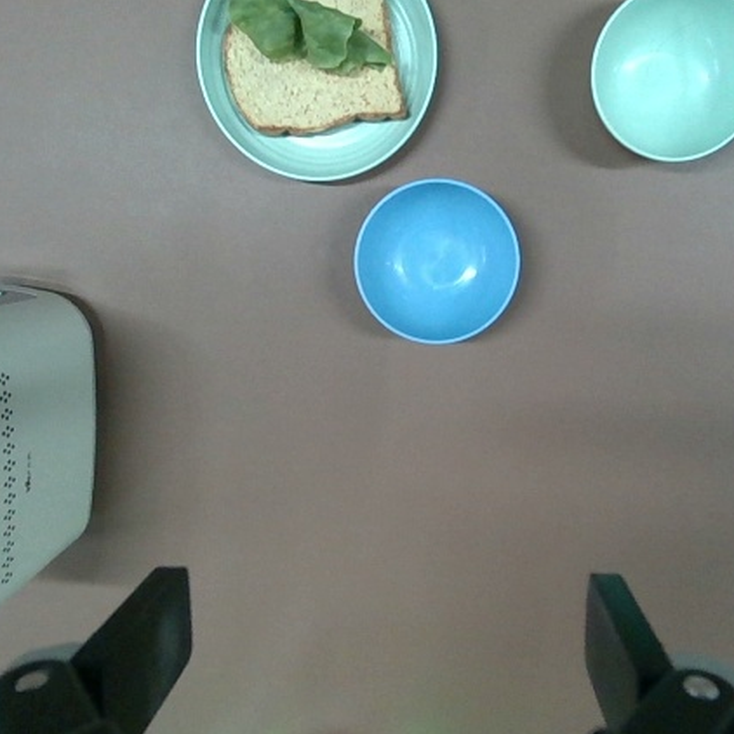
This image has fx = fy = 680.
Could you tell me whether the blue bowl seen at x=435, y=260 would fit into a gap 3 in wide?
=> No
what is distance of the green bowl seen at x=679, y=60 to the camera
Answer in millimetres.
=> 558 mm
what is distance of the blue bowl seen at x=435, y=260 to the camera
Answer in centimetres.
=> 59.5 cm
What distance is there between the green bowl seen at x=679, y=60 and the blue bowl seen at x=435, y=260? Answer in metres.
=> 0.262 m
